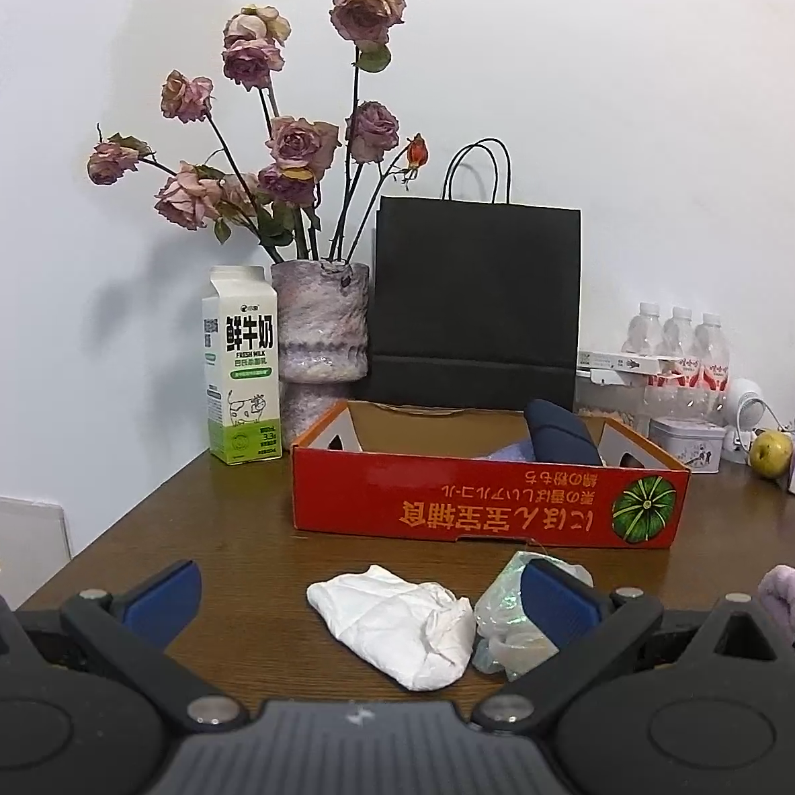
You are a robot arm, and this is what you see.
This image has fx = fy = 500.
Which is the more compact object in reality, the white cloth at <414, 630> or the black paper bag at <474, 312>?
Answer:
the white cloth
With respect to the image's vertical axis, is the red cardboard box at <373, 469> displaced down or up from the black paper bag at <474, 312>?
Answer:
down
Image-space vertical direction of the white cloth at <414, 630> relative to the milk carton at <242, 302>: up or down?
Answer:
down
